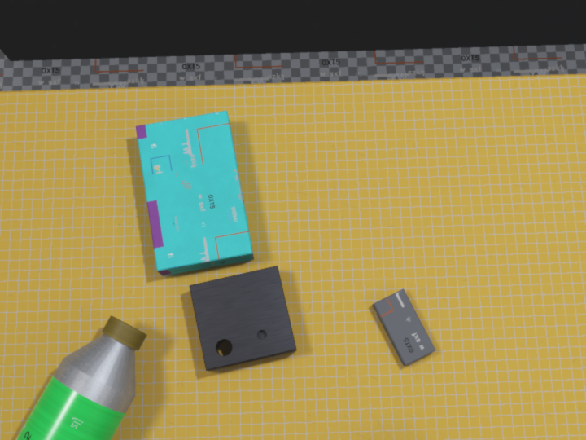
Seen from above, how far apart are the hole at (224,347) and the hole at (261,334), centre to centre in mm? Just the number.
29
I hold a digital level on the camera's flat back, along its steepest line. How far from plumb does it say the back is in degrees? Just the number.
77
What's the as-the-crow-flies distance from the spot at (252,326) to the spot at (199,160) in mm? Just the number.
133
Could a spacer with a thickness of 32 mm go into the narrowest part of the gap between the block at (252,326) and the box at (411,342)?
yes
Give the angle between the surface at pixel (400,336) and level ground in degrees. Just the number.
0
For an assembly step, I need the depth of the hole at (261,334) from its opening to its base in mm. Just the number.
5
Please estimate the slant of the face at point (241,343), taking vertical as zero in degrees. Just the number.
90
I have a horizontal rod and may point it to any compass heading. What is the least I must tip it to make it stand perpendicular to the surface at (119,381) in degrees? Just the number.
38
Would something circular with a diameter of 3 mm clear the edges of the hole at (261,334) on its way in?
yes
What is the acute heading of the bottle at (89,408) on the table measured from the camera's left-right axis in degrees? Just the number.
62
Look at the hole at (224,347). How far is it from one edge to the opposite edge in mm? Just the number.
12
